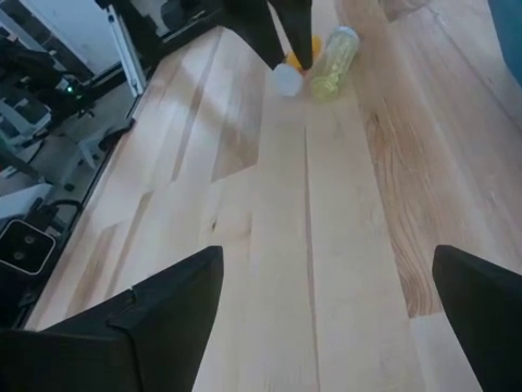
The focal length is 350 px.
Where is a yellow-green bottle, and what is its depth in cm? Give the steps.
Position in the image: (332, 69)
Opposite edges: (317, 100), (349, 27)
Span in pixels = √((349 − 317)² + (100 − 27)²) = 80 px
Actual span ≈ 6.7 cm
Depth = focal length × actual span ÷ span in pixels = 350 × 6.7 ÷ 80 = 29.3 cm
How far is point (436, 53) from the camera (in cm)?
25.3
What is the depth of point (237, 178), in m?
0.282
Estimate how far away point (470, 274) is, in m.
0.086
